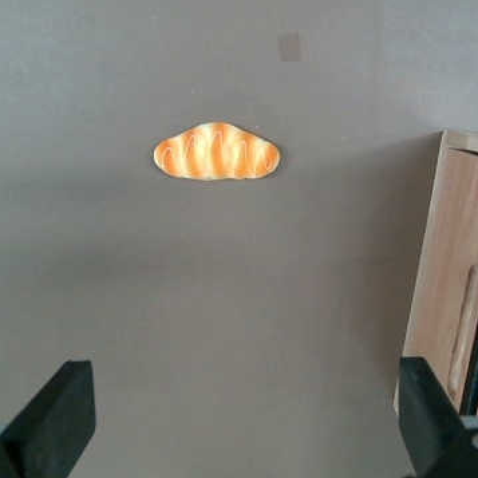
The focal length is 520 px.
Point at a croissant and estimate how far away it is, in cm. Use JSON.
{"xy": [213, 151], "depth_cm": 55.5}
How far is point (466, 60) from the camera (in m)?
0.58
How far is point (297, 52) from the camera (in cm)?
57.8
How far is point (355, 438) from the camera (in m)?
0.64
